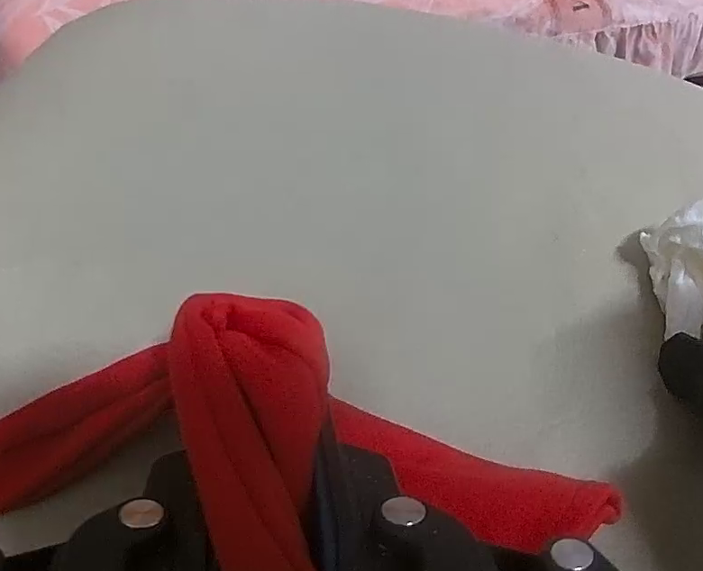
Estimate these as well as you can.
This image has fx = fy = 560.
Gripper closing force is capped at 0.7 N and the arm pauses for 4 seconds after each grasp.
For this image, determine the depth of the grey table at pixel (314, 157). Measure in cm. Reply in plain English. Close to 19 centimeters.
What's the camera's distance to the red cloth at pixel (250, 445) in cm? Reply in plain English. It's roughly 8 centimeters from the lens.
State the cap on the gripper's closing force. The gripper's closing force is capped at 0.7 N.
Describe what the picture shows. A black gripper with round metal fasteners is at a piece of red cloth over a plain grey-green surface, with pink fabric along the top edge and a crumpled whitish item at the right.
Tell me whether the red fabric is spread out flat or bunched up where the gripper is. The red fabric is bunched up and folded over at the gripper.
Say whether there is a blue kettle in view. No, there isn't one.
